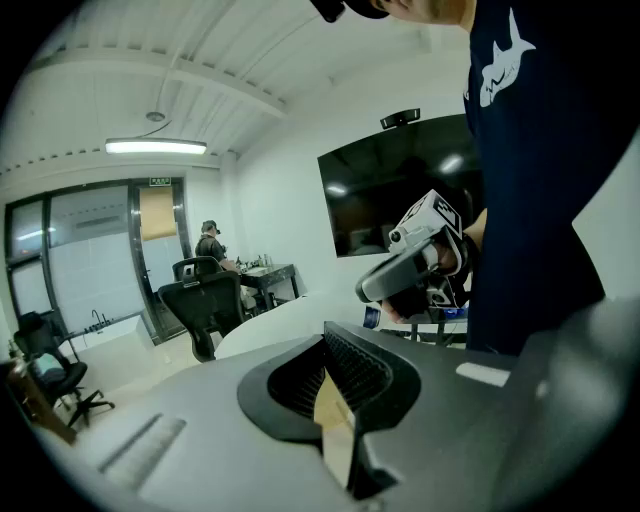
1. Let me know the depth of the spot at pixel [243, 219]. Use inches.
92.9 inches
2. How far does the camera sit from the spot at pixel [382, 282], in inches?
5.4 inches
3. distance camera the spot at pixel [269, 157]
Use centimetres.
180.0 centimetres
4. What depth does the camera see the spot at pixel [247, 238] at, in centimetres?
236.4 centimetres
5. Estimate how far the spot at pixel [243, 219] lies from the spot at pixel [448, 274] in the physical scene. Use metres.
2.729 metres
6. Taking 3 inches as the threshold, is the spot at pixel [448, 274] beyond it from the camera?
yes
